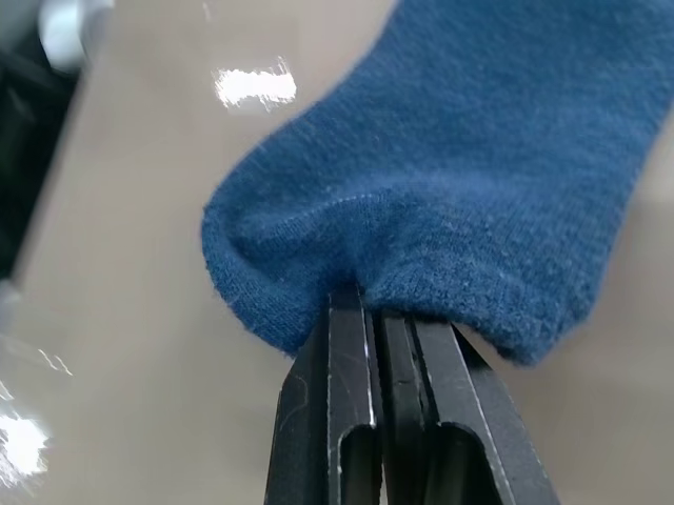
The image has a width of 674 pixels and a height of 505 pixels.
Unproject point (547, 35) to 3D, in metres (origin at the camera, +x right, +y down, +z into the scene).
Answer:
(0.055, -0.056, 0.105)

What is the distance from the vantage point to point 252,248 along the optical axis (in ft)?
0.32

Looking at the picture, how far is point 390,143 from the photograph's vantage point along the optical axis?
105mm

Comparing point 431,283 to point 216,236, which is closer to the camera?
point 431,283

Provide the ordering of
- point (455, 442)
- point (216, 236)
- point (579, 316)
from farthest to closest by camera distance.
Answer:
point (216, 236) → point (579, 316) → point (455, 442)

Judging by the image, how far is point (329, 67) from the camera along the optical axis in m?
0.12

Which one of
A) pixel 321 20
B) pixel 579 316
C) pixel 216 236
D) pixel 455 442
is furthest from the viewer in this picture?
pixel 321 20

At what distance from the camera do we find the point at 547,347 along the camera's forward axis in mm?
74

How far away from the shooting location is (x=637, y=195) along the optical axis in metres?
0.09

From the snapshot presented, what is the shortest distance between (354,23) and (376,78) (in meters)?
0.03

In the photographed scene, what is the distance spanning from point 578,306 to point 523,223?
18 millimetres

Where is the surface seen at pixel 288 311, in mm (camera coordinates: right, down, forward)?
(-9, 13, 91)

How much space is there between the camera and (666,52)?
99 millimetres

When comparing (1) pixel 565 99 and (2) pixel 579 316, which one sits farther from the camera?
(1) pixel 565 99

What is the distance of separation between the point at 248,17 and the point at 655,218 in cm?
13.1

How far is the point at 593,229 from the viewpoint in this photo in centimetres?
8.2

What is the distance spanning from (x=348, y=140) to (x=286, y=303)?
0.148 ft

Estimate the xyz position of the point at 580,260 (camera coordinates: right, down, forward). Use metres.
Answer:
(0.047, 0.002, 0.078)

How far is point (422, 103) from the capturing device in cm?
10.7

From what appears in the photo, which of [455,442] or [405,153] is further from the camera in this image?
[405,153]

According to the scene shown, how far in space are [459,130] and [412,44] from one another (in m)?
0.03

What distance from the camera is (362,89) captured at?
0.11 metres
